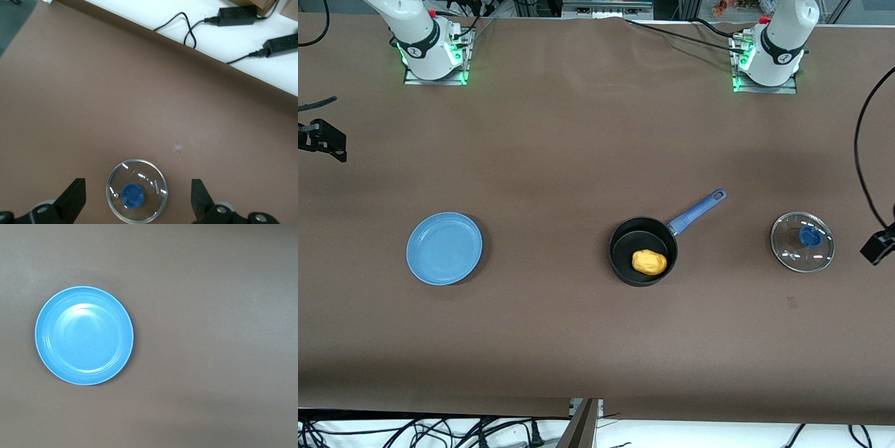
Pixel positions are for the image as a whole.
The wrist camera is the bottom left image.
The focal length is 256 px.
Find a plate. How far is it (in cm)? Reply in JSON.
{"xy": [85, 336], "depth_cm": 53.1}
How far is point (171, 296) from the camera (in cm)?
52.7
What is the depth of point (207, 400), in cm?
56.6
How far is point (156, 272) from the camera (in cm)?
51.7
